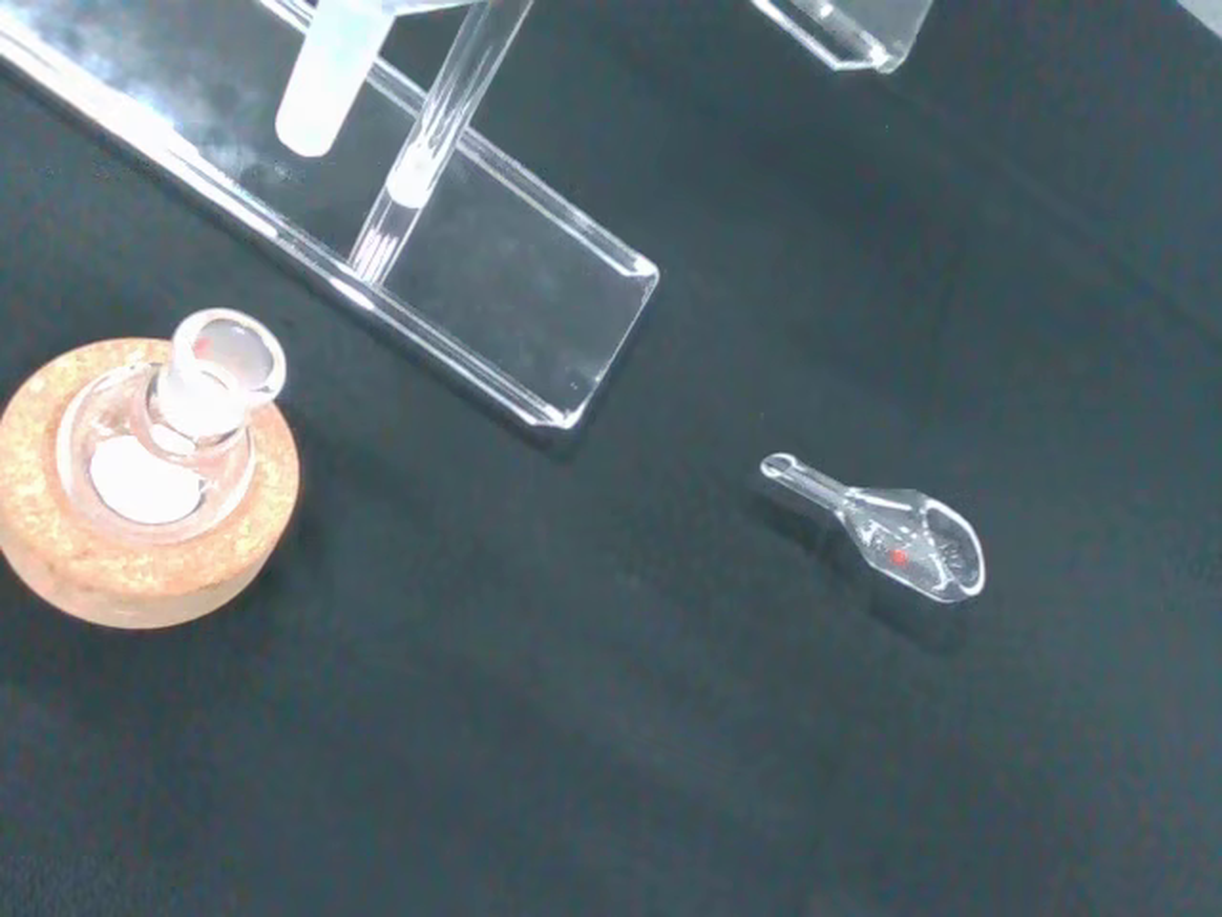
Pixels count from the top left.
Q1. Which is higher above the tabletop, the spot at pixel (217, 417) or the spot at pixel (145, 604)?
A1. The spot at pixel (217, 417).

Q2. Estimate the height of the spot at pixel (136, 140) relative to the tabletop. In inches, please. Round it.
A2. ~0 inches.

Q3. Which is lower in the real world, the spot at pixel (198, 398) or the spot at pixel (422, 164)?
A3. The spot at pixel (422, 164).

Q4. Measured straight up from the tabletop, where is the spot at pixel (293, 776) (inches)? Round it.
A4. ~0 inches.

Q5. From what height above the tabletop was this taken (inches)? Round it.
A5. ~14 inches.

